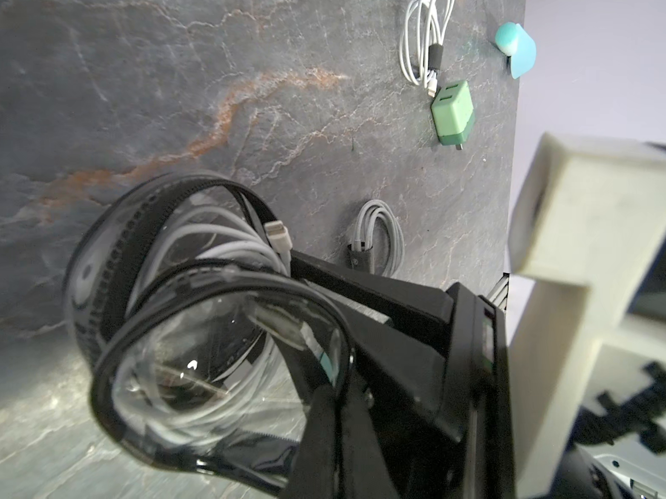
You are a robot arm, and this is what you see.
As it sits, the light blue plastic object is 1.3 inches tall.
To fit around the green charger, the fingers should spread 1.6 inches.
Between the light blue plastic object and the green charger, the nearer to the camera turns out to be the green charger.
